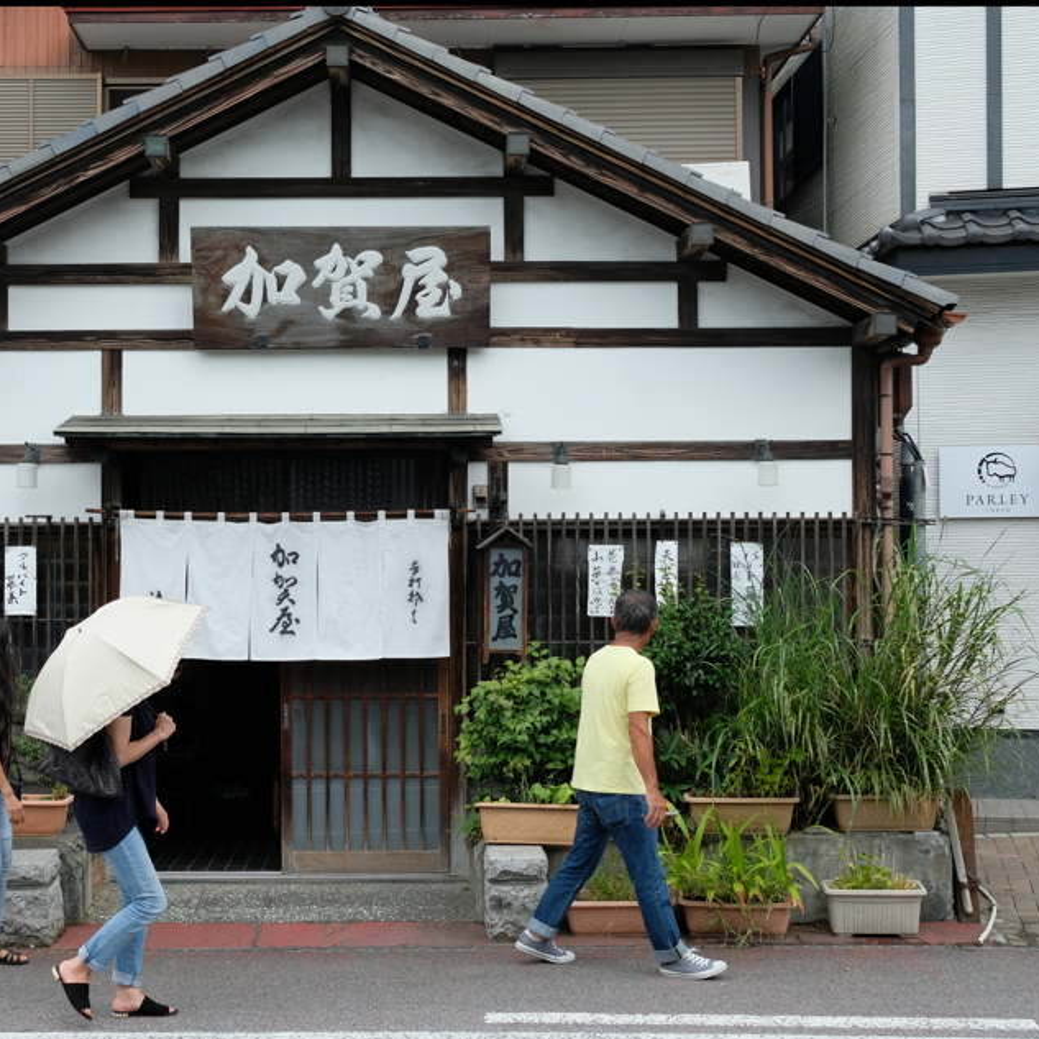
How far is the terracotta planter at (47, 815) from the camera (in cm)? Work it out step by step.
Edge pixels: (14, 835), (74, 796)
Real size ≈ 44.5 cm
Apparent size = √((74 - 14)² + (835 - 796)²) = 72 px
Focal length ≈ 1250 px
Distance = focal length × real size / apparent size = 1250 × 44.5 / 72 = 772.6 cm
